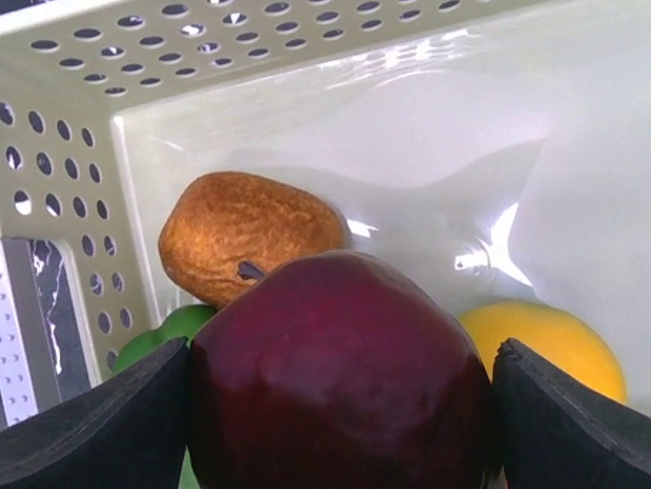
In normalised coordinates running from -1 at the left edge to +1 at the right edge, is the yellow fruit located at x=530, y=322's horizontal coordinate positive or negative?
positive

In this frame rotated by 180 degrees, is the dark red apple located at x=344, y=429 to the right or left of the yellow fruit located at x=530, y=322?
right

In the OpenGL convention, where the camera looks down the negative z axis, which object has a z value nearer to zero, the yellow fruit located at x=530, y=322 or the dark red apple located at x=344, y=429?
the dark red apple

